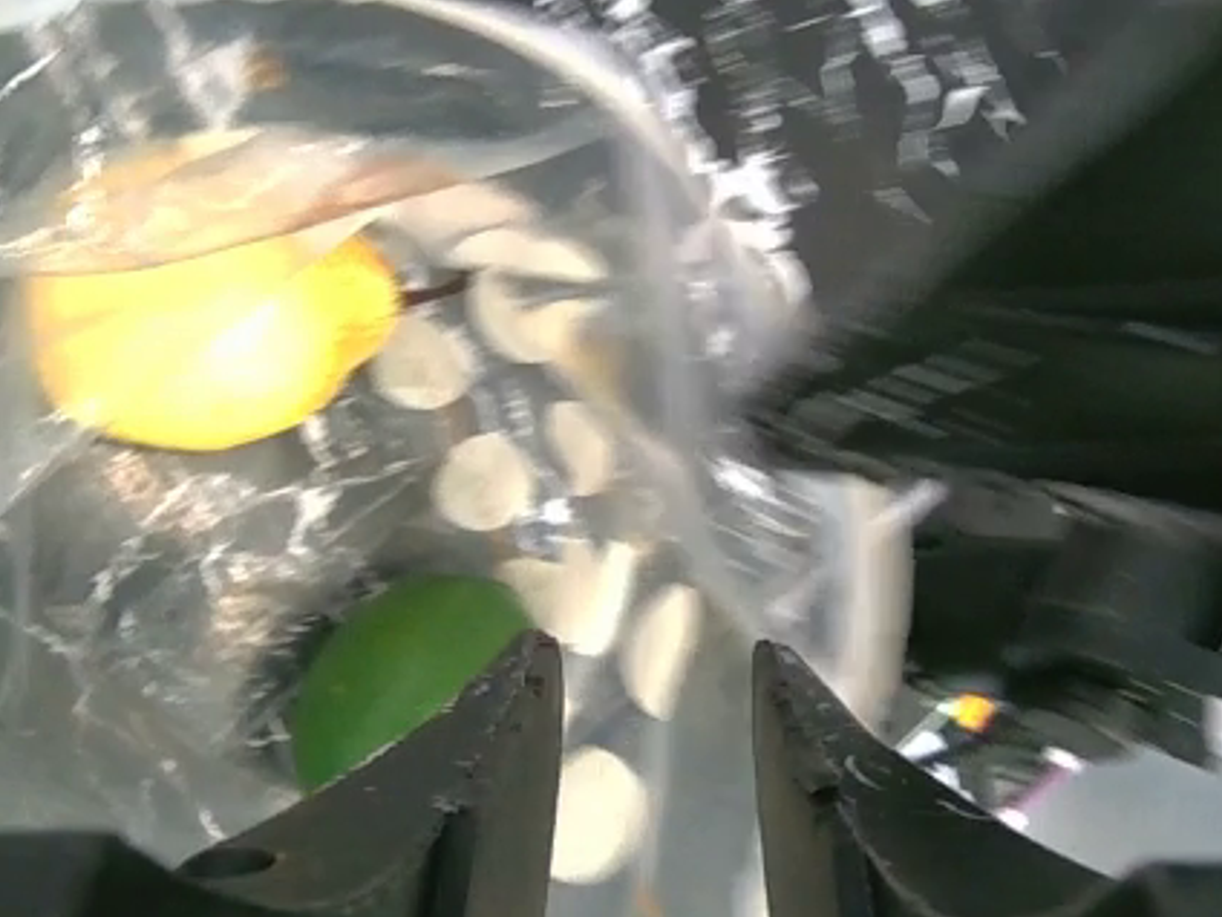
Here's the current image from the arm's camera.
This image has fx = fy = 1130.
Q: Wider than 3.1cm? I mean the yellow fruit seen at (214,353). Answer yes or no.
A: Yes.
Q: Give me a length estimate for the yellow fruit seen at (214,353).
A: 8.9cm.
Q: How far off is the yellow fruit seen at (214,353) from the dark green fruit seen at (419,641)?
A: 9.5cm.
